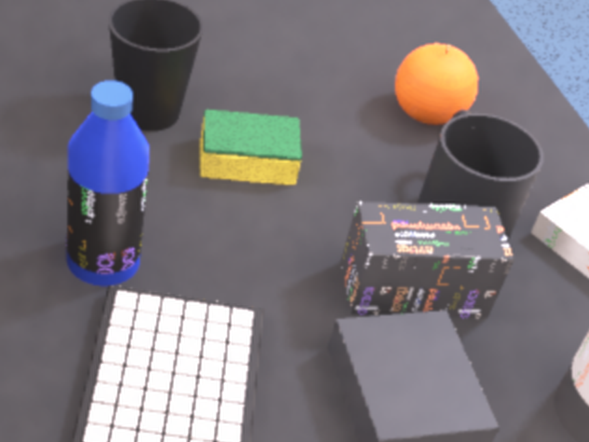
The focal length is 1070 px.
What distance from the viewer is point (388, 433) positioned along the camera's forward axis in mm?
776

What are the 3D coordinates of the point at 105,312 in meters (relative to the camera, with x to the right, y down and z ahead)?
(-0.151, 0.073, 0.843)

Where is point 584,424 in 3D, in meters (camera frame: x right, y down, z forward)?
(0.223, 0.157, 0.836)

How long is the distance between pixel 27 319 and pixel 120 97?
20.0cm

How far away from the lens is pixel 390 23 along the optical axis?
1242mm

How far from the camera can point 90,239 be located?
84.5 centimetres

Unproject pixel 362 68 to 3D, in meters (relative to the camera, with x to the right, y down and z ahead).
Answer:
(0.073, -0.165, 1.169)

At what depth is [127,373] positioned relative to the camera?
0.799 m

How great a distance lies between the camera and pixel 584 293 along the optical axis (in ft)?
3.186

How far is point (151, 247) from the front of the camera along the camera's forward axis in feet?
3.030

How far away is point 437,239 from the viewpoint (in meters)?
0.880

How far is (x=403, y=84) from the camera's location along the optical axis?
3.547 ft

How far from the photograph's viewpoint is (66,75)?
1078mm
